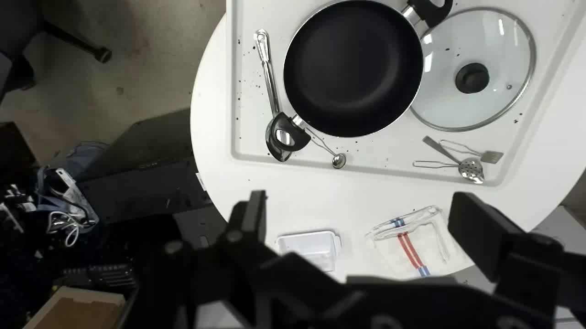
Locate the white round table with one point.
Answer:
[321,200]

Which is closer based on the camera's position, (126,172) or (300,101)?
(300,101)

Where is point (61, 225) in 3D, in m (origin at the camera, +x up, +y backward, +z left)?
(-0.226, -1.275, 0.880)

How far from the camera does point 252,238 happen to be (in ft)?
0.381

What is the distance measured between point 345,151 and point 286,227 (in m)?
0.278

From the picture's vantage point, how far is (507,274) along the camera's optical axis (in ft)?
0.302

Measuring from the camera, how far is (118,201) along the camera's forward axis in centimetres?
124.5

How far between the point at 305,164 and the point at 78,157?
1248 mm

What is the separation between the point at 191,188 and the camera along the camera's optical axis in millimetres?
1191

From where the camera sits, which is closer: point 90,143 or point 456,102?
point 456,102

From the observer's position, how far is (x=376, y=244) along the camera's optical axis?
907 millimetres

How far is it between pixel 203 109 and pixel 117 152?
78.6 cm

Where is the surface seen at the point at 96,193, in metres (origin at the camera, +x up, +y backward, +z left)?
(-0.101, -1.237, 0.723)

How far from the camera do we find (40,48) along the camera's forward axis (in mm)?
1536

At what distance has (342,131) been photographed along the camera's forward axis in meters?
0.691

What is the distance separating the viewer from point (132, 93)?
1.603 m

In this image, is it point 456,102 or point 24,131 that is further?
point 24,131

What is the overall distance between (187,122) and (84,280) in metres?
0.721
